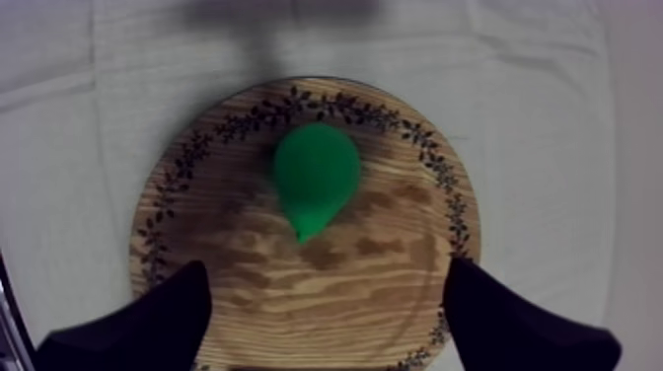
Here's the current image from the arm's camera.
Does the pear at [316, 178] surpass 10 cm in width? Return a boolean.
false

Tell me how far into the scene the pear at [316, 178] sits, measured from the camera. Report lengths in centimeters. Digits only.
25.1

